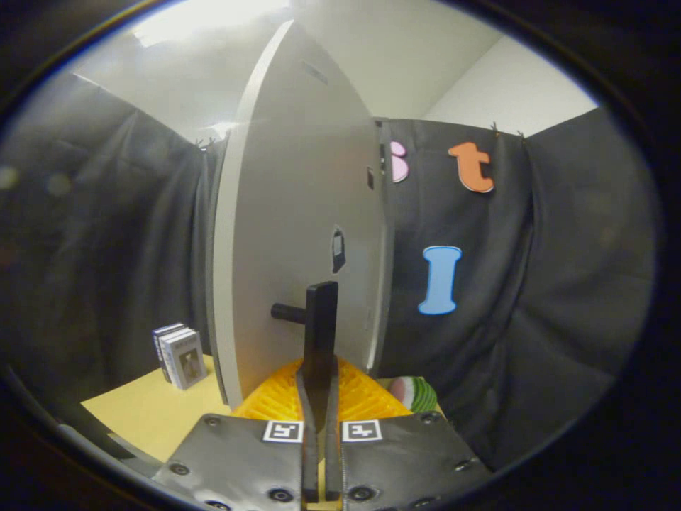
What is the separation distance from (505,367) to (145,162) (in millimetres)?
1916

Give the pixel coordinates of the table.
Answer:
[146,415]

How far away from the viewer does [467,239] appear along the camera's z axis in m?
0.829

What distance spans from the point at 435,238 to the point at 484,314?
42.5 centimetres

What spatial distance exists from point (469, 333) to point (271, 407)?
100.8 cm

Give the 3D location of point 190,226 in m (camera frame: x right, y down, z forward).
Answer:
(-0.695, -0.163, 0.918)

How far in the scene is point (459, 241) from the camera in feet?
2.744

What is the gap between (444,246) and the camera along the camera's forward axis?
85.0 cm

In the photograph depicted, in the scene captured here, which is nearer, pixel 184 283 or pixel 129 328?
pixel 129 328

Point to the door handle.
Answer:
(320, 316)

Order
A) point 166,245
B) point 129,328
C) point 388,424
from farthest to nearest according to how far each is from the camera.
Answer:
point 166,245 > point 129,328 > point 388,424

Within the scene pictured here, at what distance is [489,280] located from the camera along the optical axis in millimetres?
806

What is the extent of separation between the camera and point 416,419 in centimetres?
6.0

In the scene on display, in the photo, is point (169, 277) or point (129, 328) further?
point (169, 277)

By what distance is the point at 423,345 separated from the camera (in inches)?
34.78

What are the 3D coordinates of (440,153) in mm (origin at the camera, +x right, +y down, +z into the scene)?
(429, -495, 835)

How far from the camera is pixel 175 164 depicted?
0.801 meters

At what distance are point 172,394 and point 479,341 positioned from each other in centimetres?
127.1

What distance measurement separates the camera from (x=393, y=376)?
917 millimetres
